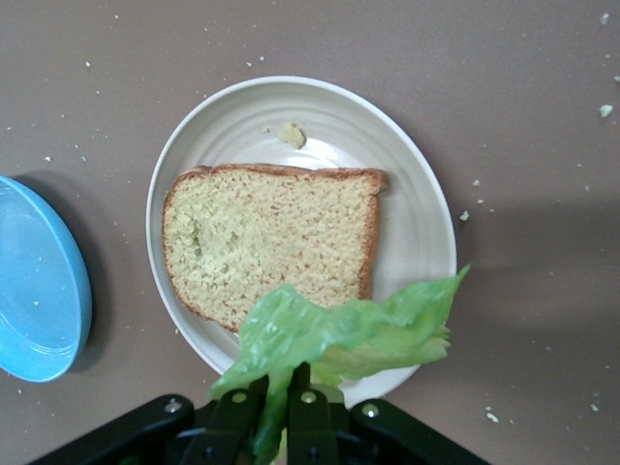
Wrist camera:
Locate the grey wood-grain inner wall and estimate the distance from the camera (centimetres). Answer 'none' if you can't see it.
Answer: none
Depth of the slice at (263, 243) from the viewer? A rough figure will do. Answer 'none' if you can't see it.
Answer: 23 centimetres
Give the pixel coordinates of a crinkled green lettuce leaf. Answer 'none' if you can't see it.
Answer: (349, 332)
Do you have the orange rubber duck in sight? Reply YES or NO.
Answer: NO
